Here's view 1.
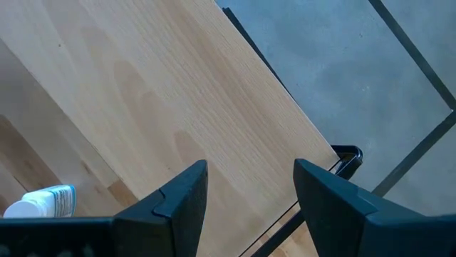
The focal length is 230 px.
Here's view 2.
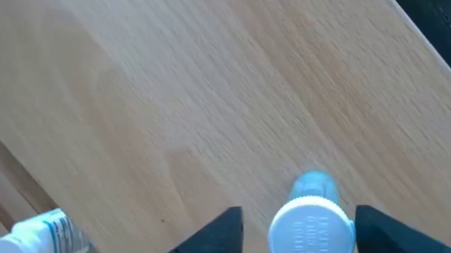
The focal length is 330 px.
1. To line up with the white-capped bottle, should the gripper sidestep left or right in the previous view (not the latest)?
Left
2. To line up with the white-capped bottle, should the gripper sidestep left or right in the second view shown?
Left
